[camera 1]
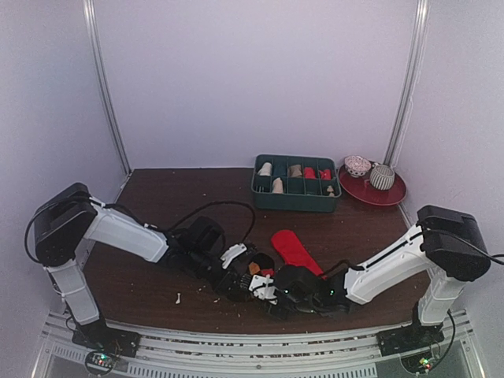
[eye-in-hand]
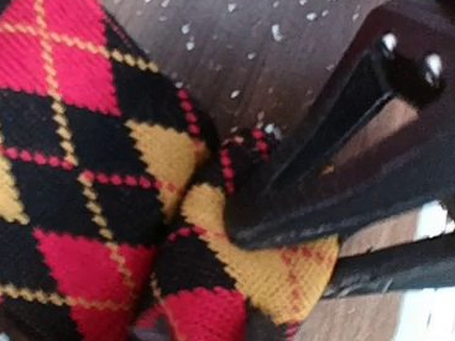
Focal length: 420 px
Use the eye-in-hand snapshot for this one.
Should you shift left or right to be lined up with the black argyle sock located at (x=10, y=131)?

left

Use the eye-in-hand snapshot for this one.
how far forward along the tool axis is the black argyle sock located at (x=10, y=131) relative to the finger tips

around 0.7in

